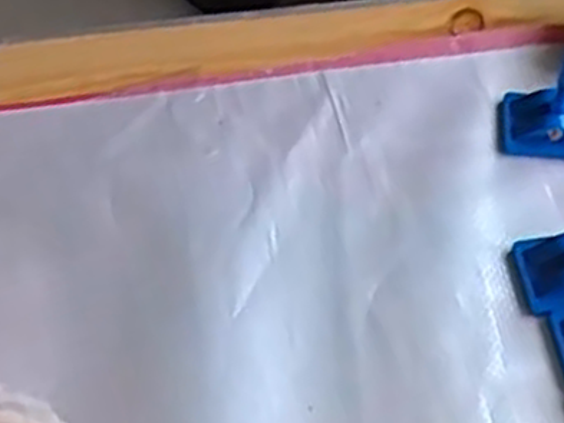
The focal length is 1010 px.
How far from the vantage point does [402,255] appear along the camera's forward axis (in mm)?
431

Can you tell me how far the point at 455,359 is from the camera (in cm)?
40.6

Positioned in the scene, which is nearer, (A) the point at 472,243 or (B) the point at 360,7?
(A) the point at 472,243

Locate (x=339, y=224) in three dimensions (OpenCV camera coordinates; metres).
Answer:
(0.025, 0.006, 0.439)

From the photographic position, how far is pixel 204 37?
50.1 cm

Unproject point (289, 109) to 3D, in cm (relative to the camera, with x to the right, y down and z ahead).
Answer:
(0.3, -4.8, 47.4)

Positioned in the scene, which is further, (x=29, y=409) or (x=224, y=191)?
(x=224, y=191)

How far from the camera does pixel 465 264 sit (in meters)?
0.43

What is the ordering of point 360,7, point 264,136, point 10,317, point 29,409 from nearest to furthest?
point 29,409, point 10,317, point 264,136, point 360,7

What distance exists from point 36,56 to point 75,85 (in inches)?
0.99

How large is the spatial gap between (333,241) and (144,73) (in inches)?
5.14

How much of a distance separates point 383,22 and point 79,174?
16.8 centimetres

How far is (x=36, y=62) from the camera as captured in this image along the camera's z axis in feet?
1.61

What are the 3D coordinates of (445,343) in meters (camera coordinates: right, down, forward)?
(0.067, 0.054, 0.409)

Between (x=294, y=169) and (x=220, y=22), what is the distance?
3.95 inches

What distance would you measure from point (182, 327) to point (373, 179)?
0.11m

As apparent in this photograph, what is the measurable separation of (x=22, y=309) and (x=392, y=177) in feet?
0.54

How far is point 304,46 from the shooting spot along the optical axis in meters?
0.50

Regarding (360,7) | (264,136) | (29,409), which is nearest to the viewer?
(29,409)

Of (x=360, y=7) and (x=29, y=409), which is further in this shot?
(x=360, y=7)

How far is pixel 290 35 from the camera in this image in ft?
1.64

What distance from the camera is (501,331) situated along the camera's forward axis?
412mm

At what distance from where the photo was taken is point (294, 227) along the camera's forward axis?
438mm
